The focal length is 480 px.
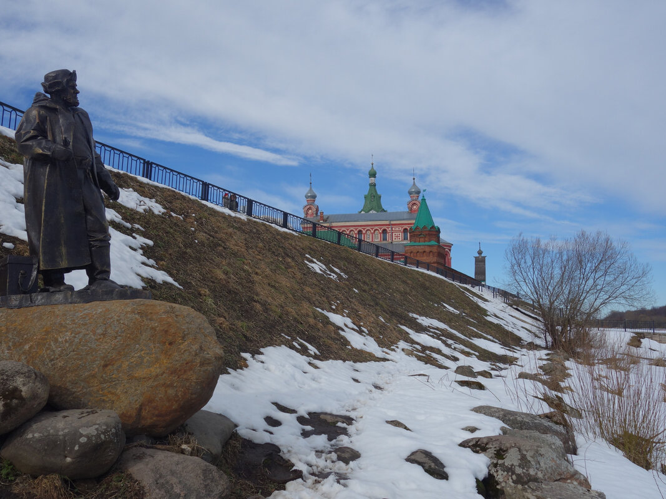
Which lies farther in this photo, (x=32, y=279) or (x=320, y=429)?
(x=320, y=429)

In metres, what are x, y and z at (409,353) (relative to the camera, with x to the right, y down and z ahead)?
(2.14, 2.91, 13.53)

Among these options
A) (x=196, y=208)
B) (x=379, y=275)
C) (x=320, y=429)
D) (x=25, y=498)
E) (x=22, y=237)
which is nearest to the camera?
(x=25, y=498)

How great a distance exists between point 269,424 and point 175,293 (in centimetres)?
378

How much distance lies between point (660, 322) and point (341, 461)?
54786 millimetres

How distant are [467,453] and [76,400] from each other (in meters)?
3.99

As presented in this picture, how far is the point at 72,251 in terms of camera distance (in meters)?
4.33

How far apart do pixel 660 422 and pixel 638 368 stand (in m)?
0.77

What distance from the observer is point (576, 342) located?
51.0 feet

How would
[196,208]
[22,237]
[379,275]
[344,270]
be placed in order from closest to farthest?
[22,237] → [196,208] → [344,270] → [379,275]

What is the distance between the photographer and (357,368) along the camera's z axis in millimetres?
10355

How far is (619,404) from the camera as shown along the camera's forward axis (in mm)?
6942

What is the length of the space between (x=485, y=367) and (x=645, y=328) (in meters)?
40.1

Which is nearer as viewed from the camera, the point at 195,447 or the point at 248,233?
the point at 195,447

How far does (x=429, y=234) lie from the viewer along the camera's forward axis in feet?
181

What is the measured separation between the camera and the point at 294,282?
13997mm

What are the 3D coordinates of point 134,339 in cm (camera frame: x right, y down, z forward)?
(-159, 72, 380)

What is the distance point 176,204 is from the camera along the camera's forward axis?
13.9m

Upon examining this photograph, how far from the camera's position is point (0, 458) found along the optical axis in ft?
10.5

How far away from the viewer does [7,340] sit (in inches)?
148

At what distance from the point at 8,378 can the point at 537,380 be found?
959 cm

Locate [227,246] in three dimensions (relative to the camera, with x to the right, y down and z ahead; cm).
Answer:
(-295, -8, 1334)

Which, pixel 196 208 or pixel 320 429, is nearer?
pixel 320 429
